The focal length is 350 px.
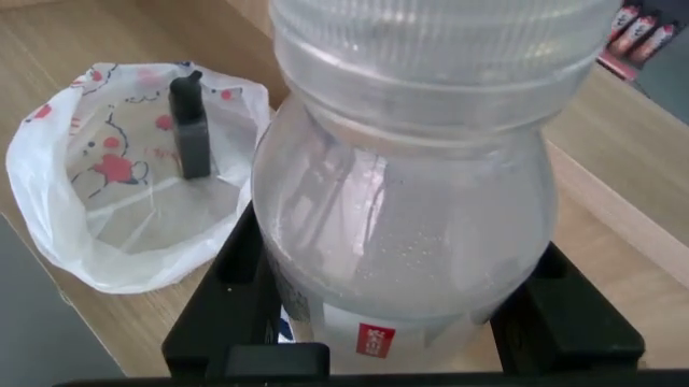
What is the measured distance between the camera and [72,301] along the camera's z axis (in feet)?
1.133

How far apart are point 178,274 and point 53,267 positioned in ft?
0.389

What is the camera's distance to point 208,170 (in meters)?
0.471

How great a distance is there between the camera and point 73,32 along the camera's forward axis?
1.713 ft

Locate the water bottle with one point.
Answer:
(404, 204)

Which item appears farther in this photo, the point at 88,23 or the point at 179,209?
the point at 88,23

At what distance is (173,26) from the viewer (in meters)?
0.592

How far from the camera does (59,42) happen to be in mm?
505

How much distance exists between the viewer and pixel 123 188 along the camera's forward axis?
41.6 cm

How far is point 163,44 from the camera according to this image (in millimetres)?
562

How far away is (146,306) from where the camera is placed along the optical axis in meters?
0.363

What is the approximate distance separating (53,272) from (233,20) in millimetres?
506

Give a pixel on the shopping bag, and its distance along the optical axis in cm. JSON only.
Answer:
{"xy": [130, 184], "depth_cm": 42.1}

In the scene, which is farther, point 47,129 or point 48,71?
point 48,71

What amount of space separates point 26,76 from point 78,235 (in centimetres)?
28.8

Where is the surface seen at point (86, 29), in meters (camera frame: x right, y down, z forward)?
(-0.393, -0.251, 0.533)

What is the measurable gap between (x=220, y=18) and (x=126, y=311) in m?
0.526

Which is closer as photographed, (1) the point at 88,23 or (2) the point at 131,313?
(2) the point at 131,313

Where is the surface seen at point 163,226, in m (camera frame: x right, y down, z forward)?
(-0.209, 0.039, 0.407)
